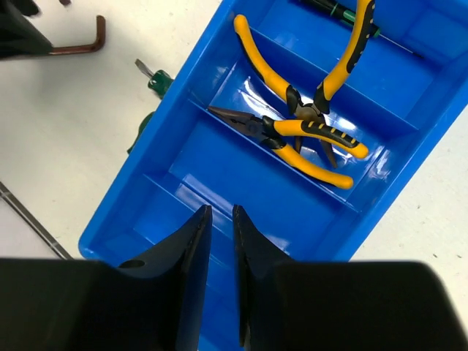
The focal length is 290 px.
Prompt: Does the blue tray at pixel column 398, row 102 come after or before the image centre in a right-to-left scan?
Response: Before.

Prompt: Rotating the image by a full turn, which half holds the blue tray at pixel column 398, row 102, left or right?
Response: Right.

